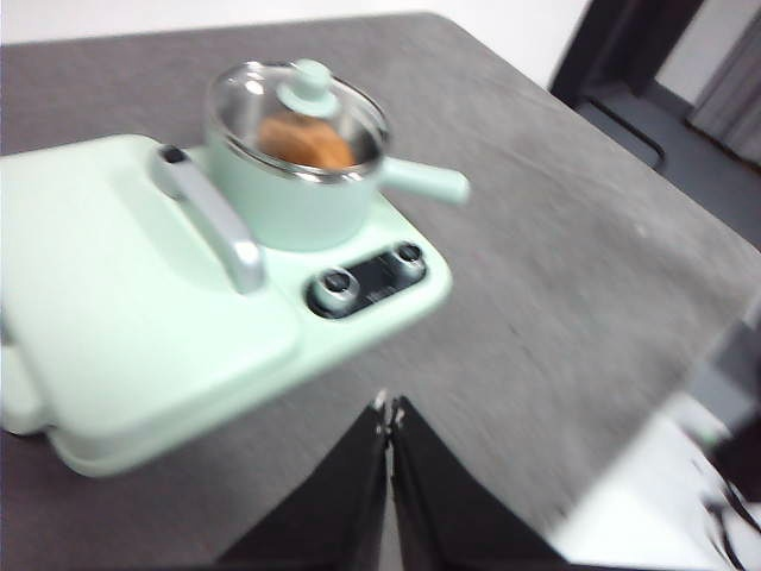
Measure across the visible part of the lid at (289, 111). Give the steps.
Real span ~ 15.1 cm
Edges: (217, 78), (382, 155)
Span in pixels = sqrt((382 - 217)**2 + (155 - 78)**2) = 182 px
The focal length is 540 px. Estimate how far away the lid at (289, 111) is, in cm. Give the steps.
Distance from the camera = focal length * real span / span in pixels = 540 * 15.1 / 182 = 44.8 cm
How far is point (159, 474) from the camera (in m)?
0.382
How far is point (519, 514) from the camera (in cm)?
43.7
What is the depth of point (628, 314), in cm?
64.7
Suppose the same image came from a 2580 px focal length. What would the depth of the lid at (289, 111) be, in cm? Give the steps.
Distance from the camera = focal length * real span / span in pixels = 2580 * 15.1 / 182 = 214.1 cm
